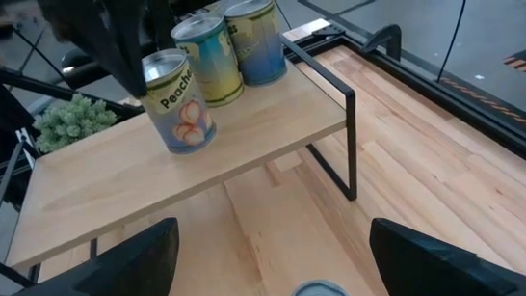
The span of the can seen at (173, 104) from edge to edge is 0.060m.
Relative to the camera, the can seen at (173, 104) sits at a depth of 0.321m.
Taking its longest dimension, the can seen at (173, 104) measures about 0.113m.
